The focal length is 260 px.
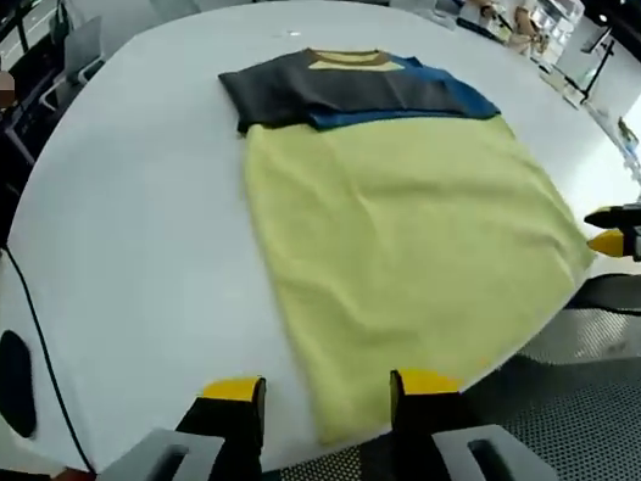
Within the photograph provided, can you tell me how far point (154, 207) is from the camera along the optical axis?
17.1 cm

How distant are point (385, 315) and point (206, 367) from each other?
10.9cm

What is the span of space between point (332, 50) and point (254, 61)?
12.9 centimetres

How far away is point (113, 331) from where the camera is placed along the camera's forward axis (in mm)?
124

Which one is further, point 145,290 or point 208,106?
point 208,106

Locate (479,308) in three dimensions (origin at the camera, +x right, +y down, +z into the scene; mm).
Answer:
(110, 45, 150)

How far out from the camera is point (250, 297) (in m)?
0.145

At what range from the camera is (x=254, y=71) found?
0.277 meters

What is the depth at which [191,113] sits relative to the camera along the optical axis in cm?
23.3

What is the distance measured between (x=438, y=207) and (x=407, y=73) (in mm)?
256

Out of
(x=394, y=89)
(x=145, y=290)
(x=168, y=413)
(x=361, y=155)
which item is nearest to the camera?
(x=168, y=413)

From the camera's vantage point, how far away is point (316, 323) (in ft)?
0.460

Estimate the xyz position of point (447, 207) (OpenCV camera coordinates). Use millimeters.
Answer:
(101, -28, 187)

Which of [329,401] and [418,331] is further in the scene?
[418,331]

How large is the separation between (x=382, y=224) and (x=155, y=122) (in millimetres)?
266

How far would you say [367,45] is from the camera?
0.372 meters

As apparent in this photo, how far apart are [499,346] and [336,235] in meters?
0.139

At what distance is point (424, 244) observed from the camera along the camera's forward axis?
0.557ft

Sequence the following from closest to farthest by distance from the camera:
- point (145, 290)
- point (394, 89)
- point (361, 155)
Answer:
point (145, 290) → point (361, 155) → point (394, 89)

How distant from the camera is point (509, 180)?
0.217m

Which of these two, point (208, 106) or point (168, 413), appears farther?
point (208, 106)

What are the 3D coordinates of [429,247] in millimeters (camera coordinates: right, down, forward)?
(76, 4, 169)

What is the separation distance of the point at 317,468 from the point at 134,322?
143 millimetres
